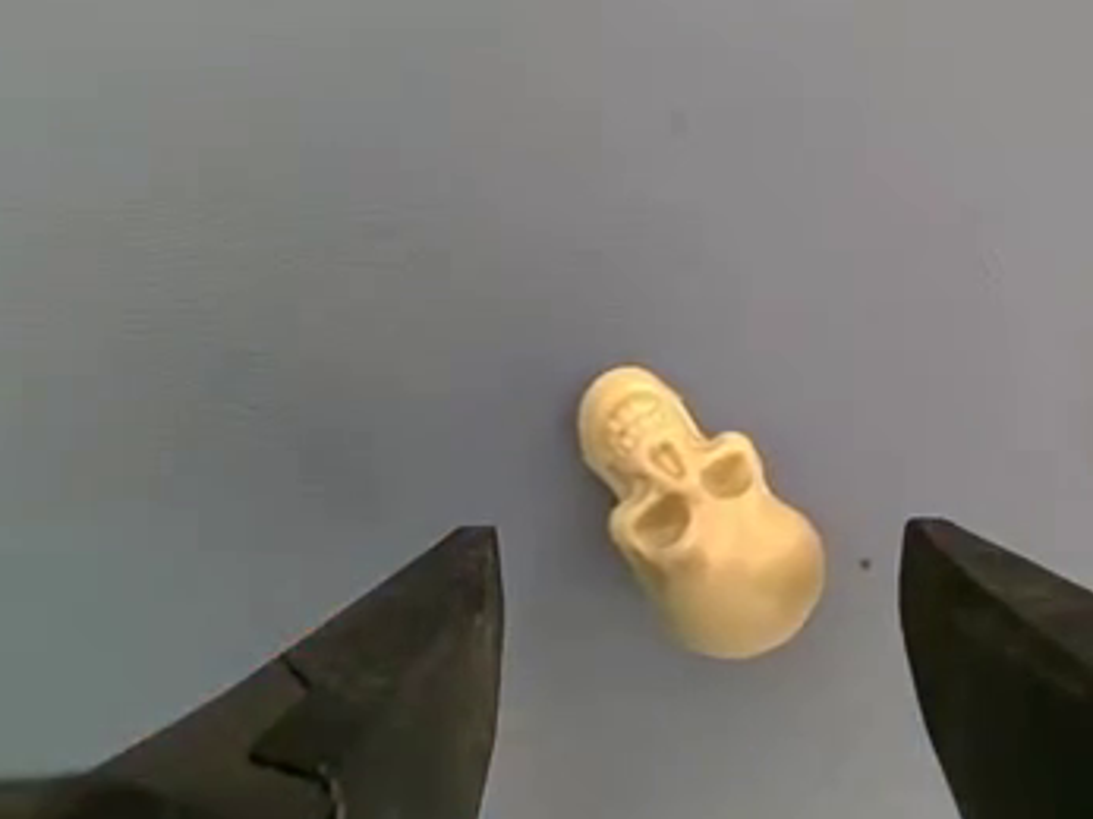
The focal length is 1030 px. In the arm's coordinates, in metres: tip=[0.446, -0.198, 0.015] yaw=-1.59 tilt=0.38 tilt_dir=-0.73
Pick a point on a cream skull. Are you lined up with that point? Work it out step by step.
Cream skull: at (722, 549)
Where the gripper would land: (694, 584)
Gap right in the picture ≈ 0.002 m
Gap up in the picture ≈ 0.005 m
Picture right, in the arm's axes = (cos(yaw), sin(yaw)) = (cos(-1.59), sin(-1.59)) = (-0.019, -1.000)
Picture up, in the arm's axes = (-sin(yaw), cos(yaw)) = (1.000, -0.019)
Move = gap right · picture right + gap up · picture up = 0.002 · (-0.019, -1.000) + 0.005 · (1.000, -0.019) = (0.005, -0.002) m
Goal = tip + move = (0.446, -0.198) + (0.005, -0.002) = (0.451, -0.200) m
Distance to move = √(0.005² + (-0.002)²) = 0.005 m
Lined up (within 0.02 m)? 0.005 < 0.02, so yes
